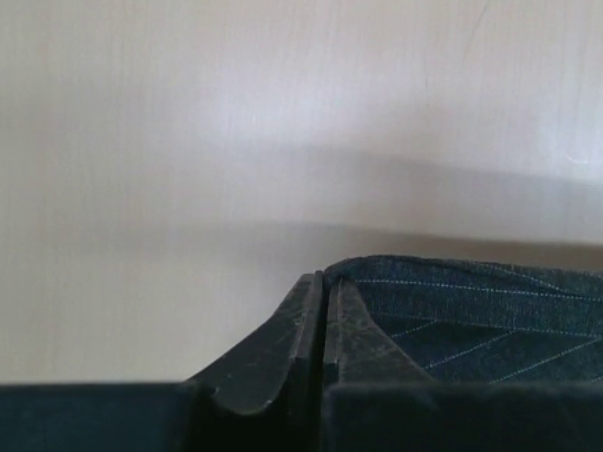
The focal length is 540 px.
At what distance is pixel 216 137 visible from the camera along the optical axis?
0.221 metres

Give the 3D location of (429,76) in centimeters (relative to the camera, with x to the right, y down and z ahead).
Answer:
(5.0, -5.8, 20.7)

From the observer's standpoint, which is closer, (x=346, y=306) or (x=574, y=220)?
(x=346, y=306)

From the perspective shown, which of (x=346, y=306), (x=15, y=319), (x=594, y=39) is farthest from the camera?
(x=15, y=319)

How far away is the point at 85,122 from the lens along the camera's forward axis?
0.227 metres

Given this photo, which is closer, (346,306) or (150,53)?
(346,306)

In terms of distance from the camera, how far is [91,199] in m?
0.231

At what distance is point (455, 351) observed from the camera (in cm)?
20.4

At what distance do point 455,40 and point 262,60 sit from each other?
7.6 centimetres

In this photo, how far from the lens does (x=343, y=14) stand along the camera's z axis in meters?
0.208

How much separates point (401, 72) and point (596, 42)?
75mm

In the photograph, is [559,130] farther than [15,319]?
No

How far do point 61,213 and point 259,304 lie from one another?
3.57 inches

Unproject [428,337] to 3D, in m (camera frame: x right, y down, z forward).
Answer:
(0.049, 0.043, 0.204)

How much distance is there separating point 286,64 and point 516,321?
0.134 meters

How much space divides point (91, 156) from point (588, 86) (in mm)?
200

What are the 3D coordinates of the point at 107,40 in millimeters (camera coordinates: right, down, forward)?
(-77, -74, 221)

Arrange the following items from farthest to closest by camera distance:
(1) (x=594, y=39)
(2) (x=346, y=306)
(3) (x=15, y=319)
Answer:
(3) (x=15, y=319), (1) (x=594, y=39), (2) (x=346, y=306)

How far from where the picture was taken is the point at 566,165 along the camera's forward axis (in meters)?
0.204

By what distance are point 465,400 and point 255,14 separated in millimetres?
205

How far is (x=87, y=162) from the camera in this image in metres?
0.229

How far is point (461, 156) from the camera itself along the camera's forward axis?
209 millimetres

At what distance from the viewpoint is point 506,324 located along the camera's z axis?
0.201 m
